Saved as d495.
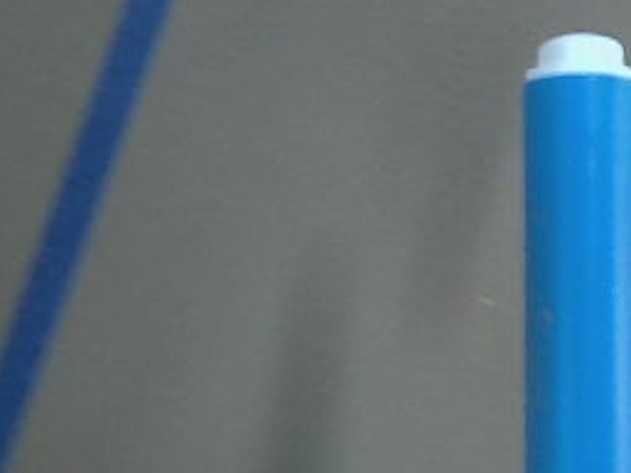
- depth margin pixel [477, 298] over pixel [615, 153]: 0.141 m
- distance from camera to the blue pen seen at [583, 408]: 0.141 m
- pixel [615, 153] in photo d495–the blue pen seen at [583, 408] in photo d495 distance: 0.033 m
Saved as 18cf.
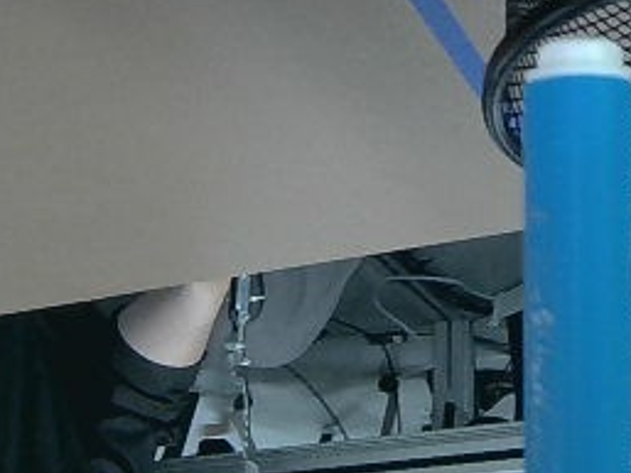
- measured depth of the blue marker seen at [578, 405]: 0.137 m
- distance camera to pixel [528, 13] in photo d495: 0.278 m
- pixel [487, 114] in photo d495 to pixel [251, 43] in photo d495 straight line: 0.060 m
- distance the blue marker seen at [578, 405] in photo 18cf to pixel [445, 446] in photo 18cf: 1.084 m
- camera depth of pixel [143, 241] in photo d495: 0.280 m
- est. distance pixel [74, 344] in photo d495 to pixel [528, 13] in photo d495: 0.136 m
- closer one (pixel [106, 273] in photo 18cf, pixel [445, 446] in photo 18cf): pixel [106, 273] in photo 18cf
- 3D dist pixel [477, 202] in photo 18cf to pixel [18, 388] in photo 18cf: 0.751 m
